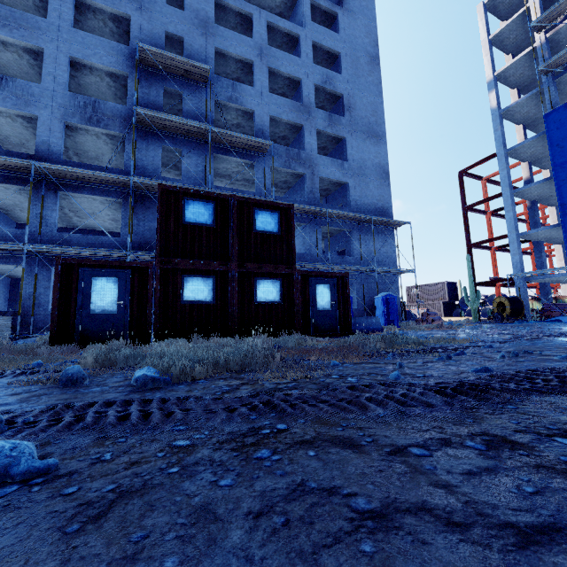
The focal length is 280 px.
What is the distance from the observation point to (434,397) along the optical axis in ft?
7.24

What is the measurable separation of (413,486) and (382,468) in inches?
6.5

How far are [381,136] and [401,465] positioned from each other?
29.1m

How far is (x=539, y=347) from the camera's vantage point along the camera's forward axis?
18.3ft

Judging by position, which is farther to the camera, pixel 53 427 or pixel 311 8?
pixel 311 8

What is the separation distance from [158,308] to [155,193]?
34.7ft

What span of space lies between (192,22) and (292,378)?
25.4m

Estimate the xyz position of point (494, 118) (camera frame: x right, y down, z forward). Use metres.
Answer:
(20.09, -15.71, 26.95)

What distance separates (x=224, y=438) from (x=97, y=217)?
74.4 ft

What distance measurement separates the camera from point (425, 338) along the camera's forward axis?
314 inches

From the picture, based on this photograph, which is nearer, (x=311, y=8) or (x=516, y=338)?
(x=516, y=338)

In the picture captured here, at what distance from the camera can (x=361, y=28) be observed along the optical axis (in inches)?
1033

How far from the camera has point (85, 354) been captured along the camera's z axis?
186 inches

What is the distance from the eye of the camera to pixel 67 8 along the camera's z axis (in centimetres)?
1612

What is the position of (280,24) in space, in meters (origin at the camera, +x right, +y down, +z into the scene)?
(-0.24, -20.44, 22.36)

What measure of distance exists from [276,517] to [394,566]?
0.38 meters

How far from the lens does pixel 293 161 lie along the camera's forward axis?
69.4ft

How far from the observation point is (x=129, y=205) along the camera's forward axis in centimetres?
1448

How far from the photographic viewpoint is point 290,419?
6.18 feet

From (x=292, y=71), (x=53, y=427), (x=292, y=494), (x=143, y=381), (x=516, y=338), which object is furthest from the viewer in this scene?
(x=292, y=71)

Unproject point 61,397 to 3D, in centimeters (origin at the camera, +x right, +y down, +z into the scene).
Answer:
(-215, 110, 275)

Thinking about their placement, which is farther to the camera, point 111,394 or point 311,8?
point 311,8

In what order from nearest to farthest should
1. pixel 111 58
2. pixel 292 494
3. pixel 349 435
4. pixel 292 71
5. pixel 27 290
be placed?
1. pixel 292 494
2. pixel 349 435
3. pixel 27 290
4. pixel 111 58
5. pixel 292 71
